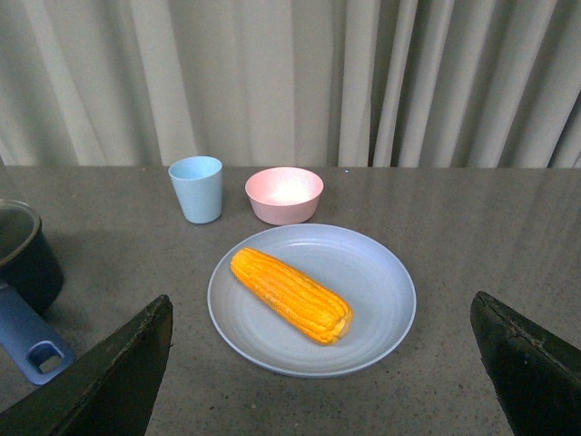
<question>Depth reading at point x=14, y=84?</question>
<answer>67.9 centimetres.</answer>
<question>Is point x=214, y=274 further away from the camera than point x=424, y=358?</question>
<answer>Yes.</answer>
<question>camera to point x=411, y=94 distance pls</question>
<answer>63.9 centimetres.</answer>
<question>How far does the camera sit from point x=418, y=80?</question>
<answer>61.2 centimetres.</answer>
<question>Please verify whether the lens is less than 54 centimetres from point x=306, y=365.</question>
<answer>Yes.</answer>
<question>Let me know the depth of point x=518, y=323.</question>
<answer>8.3 centimetres.</answer>
